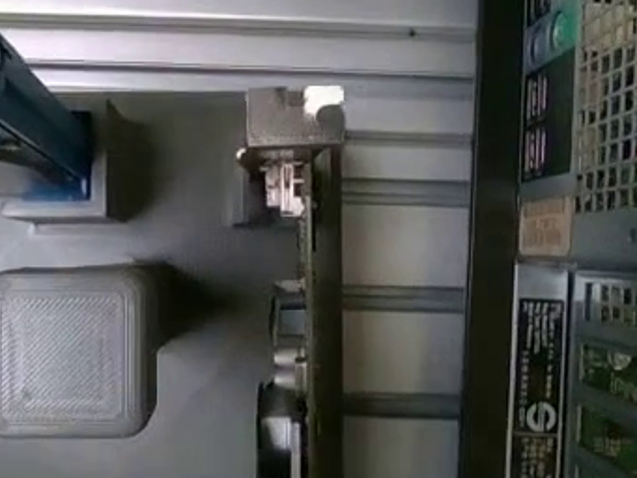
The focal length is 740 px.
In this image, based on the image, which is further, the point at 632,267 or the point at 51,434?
the point at 632,267

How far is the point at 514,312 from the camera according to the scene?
10.26 inches

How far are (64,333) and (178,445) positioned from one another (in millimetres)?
149

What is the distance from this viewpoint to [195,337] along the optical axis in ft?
0.847

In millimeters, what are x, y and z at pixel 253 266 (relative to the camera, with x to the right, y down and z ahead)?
(-24, 10, 262)

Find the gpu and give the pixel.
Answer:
(320, 329)

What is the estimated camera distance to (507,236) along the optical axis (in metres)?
0.261

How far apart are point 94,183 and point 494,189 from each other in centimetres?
13.5

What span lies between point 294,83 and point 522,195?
0.293 feet

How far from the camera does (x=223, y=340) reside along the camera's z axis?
0.259 meters

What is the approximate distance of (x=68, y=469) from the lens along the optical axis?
0.822ft

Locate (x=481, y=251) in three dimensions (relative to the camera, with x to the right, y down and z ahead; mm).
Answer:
(55, 4, 261)

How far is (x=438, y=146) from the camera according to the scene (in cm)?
27.7

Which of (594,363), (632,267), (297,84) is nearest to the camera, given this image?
(632,267)

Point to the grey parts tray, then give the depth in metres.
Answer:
(197, 404), 0.258 metres

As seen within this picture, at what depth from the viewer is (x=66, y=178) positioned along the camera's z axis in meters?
0.214

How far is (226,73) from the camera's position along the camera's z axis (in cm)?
26.8

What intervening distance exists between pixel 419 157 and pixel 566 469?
0.119 m

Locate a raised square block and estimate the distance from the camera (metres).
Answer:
(68, 351), 0.118 metres

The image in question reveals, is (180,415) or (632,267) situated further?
(180,415)
